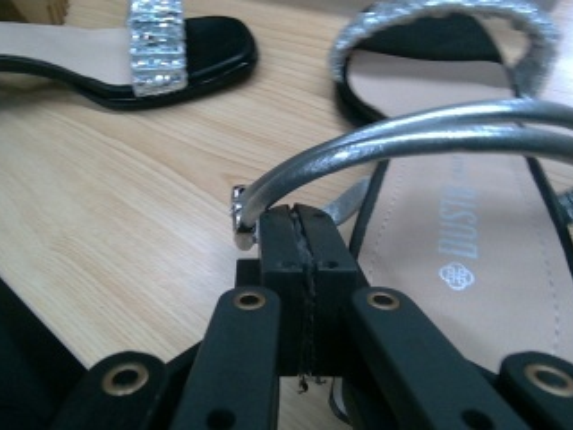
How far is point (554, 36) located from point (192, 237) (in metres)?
0.168

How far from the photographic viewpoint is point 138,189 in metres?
0.190

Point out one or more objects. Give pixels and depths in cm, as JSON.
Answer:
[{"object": "silver strap", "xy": [434, 133], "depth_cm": 8.2}]

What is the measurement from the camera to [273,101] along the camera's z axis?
0.738ft

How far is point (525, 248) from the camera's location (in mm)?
101

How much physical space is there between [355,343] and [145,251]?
0.397 ft

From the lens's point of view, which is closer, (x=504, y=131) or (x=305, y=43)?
(x=504, y=131)

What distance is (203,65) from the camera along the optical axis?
22.5 cm

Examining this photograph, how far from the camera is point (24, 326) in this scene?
0.229 m

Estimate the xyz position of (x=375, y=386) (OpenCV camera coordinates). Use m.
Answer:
(0.015, 0.029, 0.068)

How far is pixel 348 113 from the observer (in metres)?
0.212

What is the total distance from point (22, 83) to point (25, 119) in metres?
0.048

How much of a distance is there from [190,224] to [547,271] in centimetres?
13.0

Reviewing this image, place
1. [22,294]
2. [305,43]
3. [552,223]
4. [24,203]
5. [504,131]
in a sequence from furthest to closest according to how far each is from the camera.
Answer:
[305,43], [24,203], [22,294], [552,223], [504,131]

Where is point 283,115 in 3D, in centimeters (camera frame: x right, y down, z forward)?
(-0.2, -5.5, 21.6)

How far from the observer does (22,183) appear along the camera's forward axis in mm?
200

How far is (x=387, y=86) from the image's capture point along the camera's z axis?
195 millimetres

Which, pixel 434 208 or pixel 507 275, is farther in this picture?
pixel 434 208
